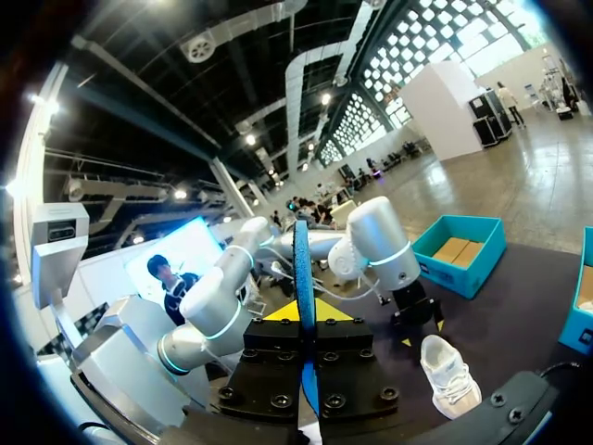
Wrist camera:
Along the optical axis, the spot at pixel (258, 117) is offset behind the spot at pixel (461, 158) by 165 cm.
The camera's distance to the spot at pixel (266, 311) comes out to 354 cm.
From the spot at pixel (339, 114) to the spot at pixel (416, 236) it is 716 cm.
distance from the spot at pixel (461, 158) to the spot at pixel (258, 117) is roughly 629 cm
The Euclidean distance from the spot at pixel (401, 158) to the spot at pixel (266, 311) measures 732 cm.
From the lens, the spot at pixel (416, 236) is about 263 cm away.
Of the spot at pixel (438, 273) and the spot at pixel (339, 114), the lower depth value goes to the spot at pixel (438, 273).
